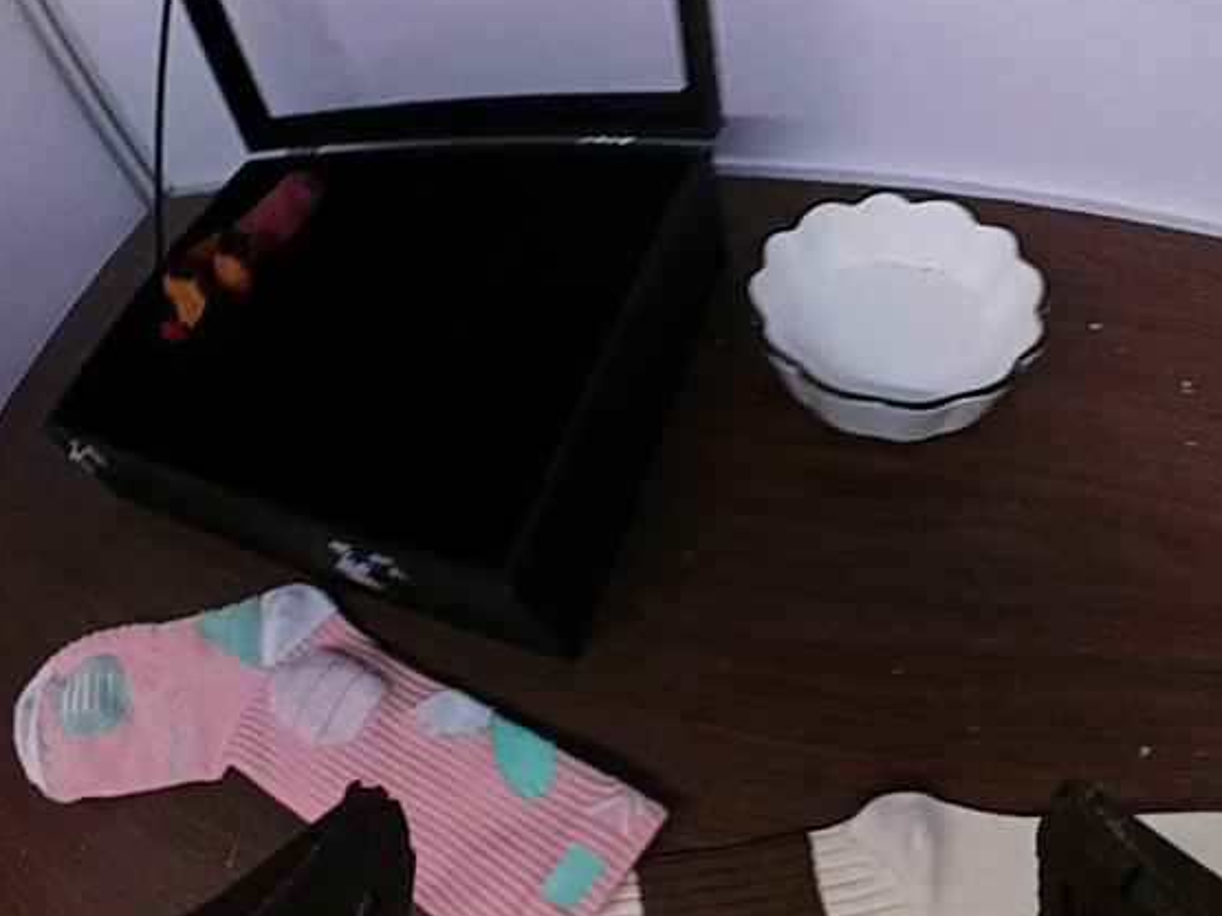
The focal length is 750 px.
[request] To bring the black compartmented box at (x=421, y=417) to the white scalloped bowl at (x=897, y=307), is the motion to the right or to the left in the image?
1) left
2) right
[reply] 2
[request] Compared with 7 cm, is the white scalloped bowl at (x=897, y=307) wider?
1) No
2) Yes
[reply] 2
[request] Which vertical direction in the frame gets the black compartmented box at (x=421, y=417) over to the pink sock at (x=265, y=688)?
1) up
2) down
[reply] 2
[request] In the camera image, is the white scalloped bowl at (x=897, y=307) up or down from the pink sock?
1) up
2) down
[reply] 1
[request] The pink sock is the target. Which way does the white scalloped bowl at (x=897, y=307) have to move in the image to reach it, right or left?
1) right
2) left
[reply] 2
